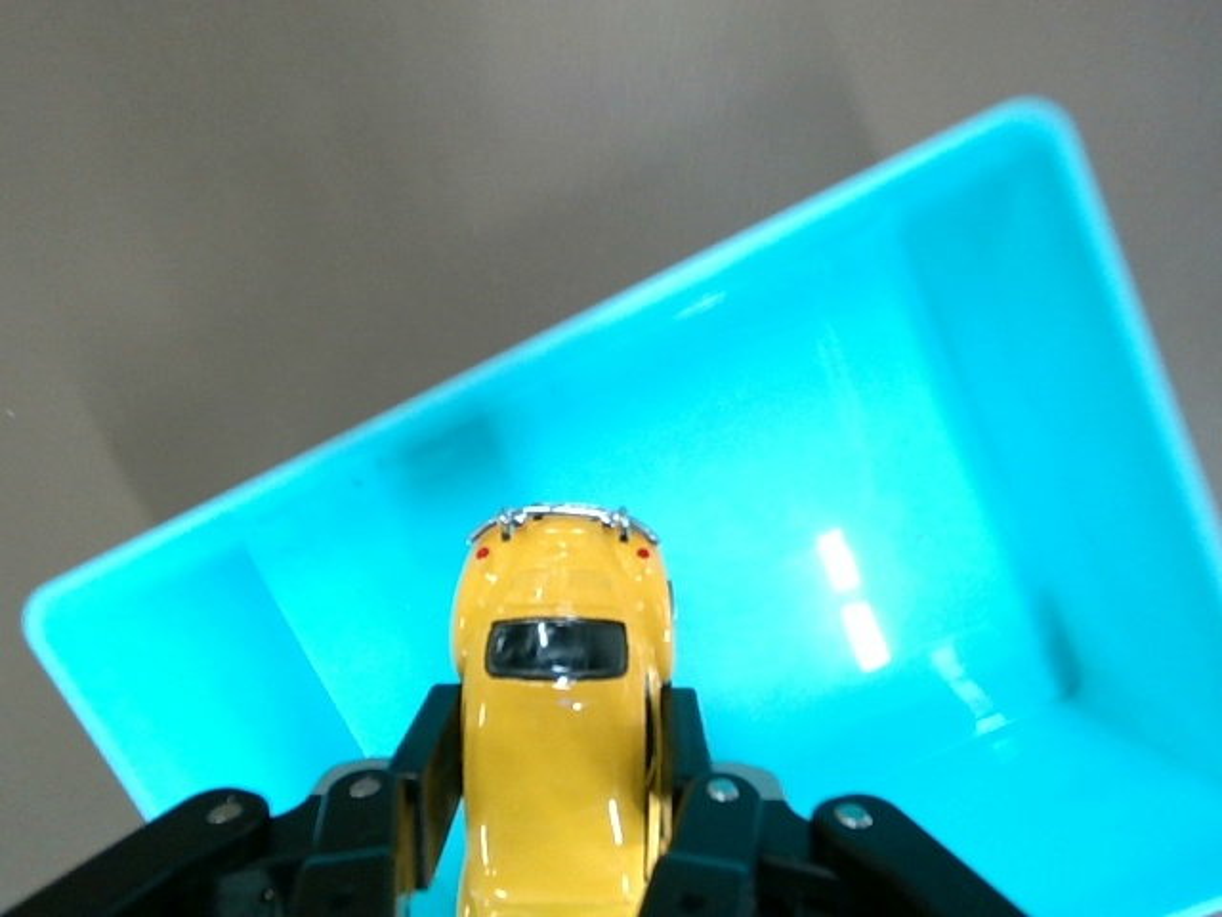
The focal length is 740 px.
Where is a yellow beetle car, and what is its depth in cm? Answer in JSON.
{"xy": [562, 606], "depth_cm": 13.8}
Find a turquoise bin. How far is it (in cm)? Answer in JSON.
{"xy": [888, 425], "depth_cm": 30.0}
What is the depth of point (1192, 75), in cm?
27.7
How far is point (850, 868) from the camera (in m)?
0.099
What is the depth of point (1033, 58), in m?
0.276
